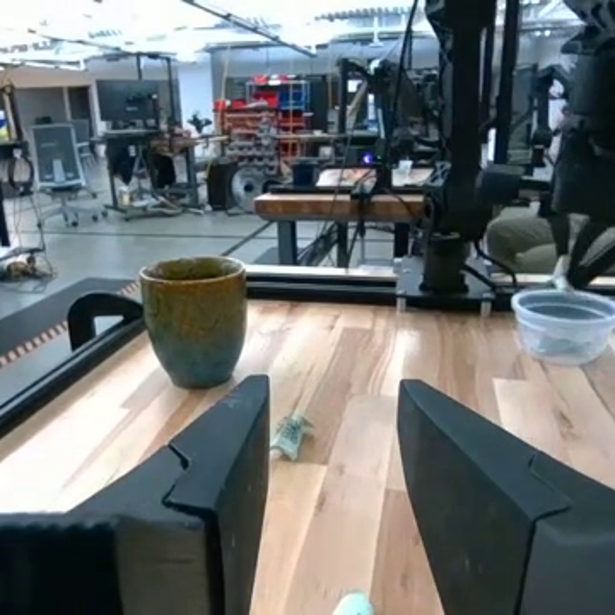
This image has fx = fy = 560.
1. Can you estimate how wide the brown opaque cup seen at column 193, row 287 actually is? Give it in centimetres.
Somewhere near 9.2 cm.
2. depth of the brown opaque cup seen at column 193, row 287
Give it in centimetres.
It's about 49.7 cm away.
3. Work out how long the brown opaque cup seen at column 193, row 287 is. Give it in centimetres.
Roughly 13.2 cm.
